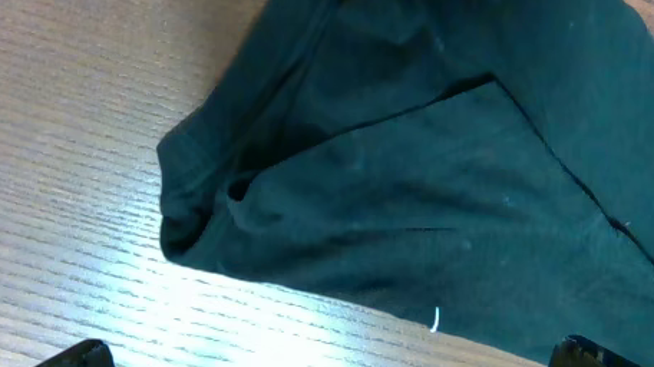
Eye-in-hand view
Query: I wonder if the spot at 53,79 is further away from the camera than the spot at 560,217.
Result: No
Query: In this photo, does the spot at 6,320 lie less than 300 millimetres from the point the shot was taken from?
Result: Yes
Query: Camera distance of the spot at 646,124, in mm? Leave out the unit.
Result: 219
